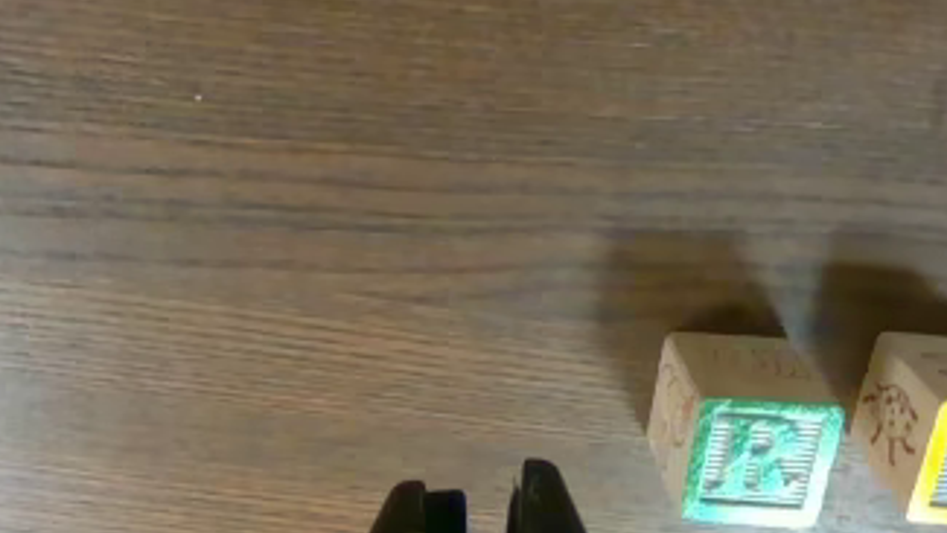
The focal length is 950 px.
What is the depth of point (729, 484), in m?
0.196
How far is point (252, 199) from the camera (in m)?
0.208
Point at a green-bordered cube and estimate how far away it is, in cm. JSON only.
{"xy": [744, 412], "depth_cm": 19.2}
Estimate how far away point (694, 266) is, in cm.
21.4
